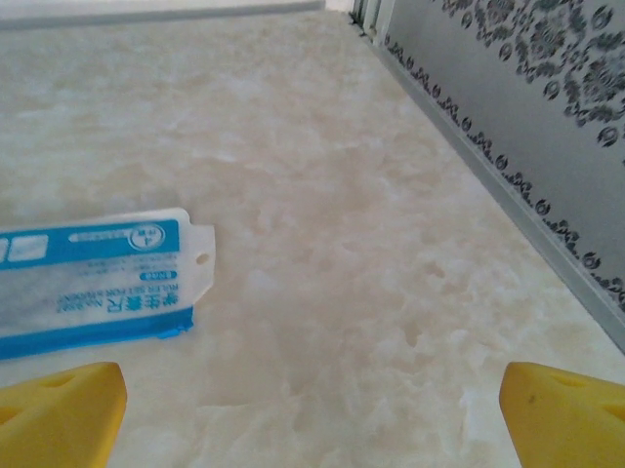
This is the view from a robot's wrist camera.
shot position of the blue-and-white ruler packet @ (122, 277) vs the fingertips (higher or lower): higher
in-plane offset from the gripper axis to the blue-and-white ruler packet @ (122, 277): 10.5 cm left, 3.9 cm down
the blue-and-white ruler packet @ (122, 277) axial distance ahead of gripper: 11.3 cm
